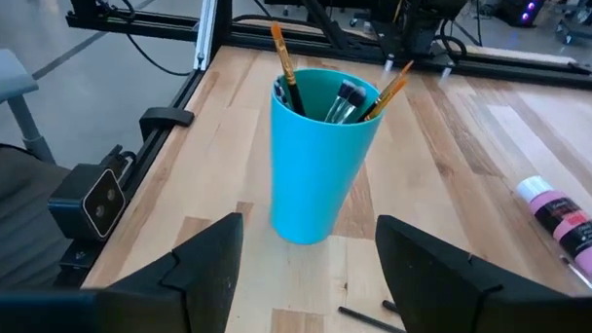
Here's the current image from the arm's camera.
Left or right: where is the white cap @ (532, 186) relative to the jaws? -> Pretty sure it's right.
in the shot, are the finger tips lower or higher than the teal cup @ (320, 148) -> The finger tips are lower in the shot.
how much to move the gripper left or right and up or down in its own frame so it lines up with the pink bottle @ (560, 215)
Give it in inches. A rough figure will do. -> Go 10 in right and 3 in down.
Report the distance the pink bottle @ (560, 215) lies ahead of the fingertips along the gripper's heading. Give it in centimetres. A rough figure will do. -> 17 cm more.
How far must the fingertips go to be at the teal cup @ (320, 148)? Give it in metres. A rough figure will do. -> Something like 0.10 m.
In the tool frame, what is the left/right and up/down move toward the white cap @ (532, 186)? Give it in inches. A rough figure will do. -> The gripper should go 10 in right and 3 in down.
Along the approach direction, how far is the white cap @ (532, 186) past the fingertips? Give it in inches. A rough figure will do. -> About 8 in.
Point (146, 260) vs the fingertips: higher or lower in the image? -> Point (146, 260) is lower in the image.
